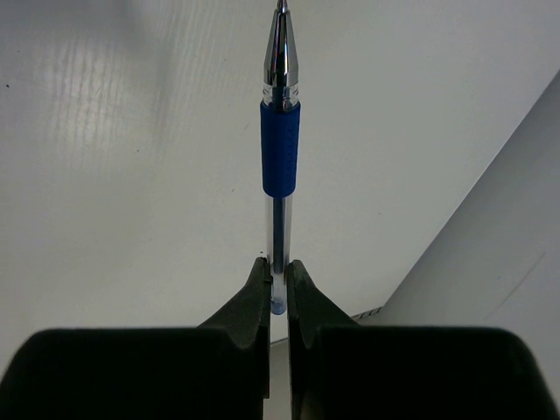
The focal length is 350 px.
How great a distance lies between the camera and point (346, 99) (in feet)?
1.048

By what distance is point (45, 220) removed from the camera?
0.816 feet

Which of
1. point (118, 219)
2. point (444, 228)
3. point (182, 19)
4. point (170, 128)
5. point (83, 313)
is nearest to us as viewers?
point (182, 19)

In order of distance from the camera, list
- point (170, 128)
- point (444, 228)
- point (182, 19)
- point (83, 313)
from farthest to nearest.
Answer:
1. point (444, 228)
2. point (83, 313)
3. point (170, 128)
4. point (182, 19)

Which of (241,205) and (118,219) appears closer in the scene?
(118,219)

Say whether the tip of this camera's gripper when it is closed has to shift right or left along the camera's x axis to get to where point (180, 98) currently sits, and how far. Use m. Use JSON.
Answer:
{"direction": "left", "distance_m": 0.072}

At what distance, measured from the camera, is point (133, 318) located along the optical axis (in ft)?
1.213

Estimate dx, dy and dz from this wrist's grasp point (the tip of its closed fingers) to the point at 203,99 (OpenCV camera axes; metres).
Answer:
(-0.058, -0.106, 0.102)

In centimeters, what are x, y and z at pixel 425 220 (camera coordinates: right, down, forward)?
(23.8, 1.1, 58.7)

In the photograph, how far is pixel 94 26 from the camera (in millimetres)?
191

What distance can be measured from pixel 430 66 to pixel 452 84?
5.4 centimetres

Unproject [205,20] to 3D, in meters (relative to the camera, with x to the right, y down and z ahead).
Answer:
(-0.052, -0.123, 0.217)

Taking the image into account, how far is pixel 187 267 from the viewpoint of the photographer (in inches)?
14.17

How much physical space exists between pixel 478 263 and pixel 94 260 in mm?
630

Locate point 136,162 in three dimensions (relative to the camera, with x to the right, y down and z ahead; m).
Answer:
(-0.112, -0.039, 0.256)

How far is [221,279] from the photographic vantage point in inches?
15.90

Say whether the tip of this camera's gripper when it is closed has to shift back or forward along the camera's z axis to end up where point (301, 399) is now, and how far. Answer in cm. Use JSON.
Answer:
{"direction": "back", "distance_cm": 8.8}

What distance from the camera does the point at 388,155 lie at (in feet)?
1.341

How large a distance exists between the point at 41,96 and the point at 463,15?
35.9cm

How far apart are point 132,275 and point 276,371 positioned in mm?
424

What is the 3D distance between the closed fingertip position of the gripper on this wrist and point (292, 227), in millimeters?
258

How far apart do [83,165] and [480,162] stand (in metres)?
0.552

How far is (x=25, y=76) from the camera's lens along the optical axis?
19.0 centimetres

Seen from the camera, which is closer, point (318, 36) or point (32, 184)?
point (32, 184)

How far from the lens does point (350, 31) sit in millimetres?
275

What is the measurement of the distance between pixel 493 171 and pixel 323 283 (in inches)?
14.40

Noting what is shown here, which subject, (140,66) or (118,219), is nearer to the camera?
(140,66)
